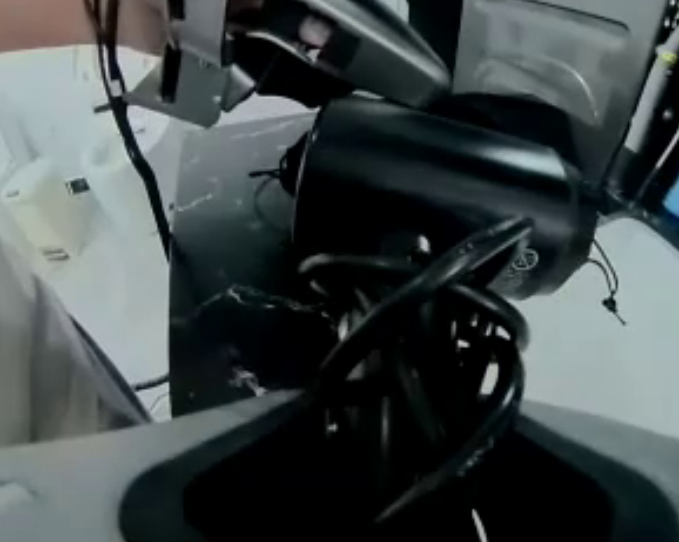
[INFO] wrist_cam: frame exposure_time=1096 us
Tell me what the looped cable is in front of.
The looped cable is in front of a glossy black cylindrical object.

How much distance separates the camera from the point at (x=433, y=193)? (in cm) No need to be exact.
12

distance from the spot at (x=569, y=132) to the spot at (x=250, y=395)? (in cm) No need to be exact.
44

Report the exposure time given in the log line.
The logged exposure time is 1096 us.

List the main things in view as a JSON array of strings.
["black cylindrical object", "looped black cable", "metal bracket-like part", "dark marbled panel", "cream-coloured container"]

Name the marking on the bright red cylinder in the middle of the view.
The cylinder is black, with a small pale round logo.

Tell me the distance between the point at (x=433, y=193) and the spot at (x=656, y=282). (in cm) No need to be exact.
25

